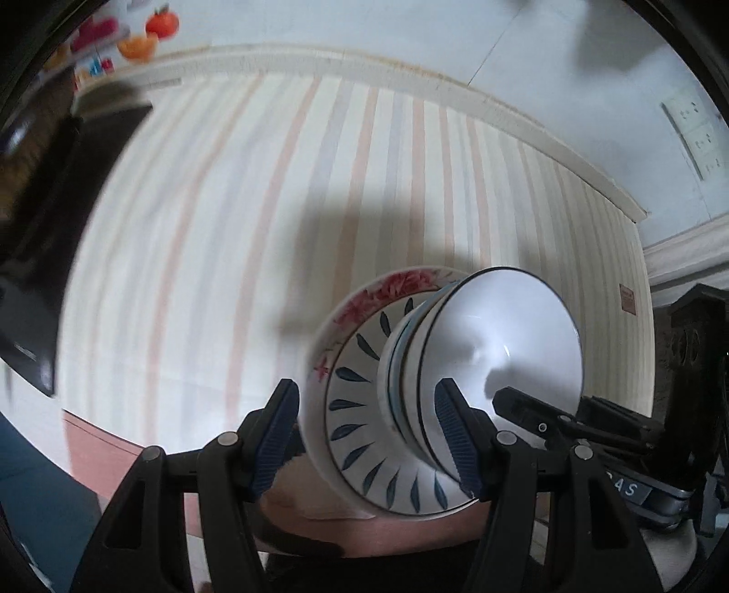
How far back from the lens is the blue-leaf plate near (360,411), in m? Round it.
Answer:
0.20 m
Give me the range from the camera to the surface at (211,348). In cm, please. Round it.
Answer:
21 cm
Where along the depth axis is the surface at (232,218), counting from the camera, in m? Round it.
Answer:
0.23 m
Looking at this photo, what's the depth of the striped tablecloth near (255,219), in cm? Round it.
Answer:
23 cm
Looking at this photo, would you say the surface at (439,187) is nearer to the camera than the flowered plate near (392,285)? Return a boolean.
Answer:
false
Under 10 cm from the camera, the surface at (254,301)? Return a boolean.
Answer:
false
